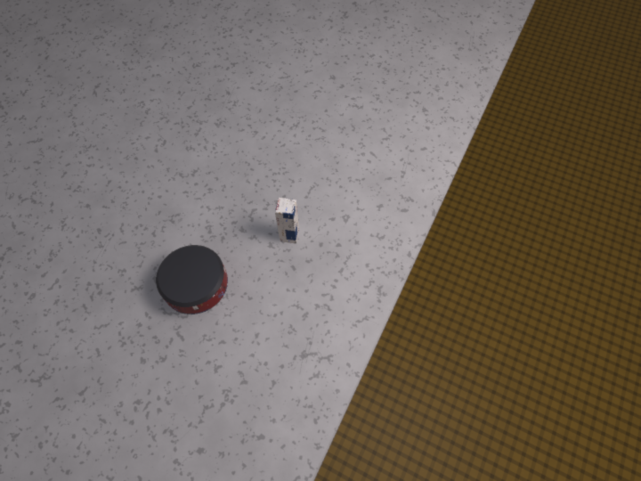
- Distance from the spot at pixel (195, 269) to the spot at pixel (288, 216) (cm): 13.4
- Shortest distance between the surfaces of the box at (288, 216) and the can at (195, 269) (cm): 8.3
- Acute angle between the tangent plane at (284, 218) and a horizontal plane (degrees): 90
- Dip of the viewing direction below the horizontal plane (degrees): 62
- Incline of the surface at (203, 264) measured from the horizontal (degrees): 0
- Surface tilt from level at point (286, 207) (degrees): 1
